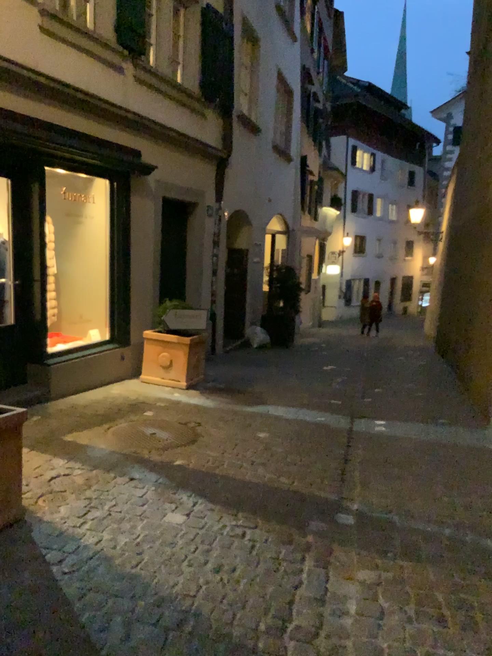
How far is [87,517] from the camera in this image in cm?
274

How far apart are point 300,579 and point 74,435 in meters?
2.19

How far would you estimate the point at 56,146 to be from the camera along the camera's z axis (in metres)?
4.64

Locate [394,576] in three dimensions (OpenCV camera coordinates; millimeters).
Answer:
(660, 1128, 2416)

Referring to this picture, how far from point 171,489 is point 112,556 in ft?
2.59

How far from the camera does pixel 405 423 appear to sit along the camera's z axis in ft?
16.0

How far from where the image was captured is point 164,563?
2396 millimetres

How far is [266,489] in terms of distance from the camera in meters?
3.29

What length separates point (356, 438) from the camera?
14.5ft

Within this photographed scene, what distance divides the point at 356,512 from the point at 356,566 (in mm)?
583

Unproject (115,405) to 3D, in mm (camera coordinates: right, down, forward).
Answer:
(-1146, 743, 4840)

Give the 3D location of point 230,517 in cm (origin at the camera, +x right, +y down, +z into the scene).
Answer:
(-8, 104, 290)

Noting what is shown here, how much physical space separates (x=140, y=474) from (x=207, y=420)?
131 centimetres

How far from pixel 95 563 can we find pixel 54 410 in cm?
242

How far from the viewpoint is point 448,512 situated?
309 centimetres

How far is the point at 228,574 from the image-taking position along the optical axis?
2.37m

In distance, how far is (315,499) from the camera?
10.4ft

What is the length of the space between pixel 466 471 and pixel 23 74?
4441 mm
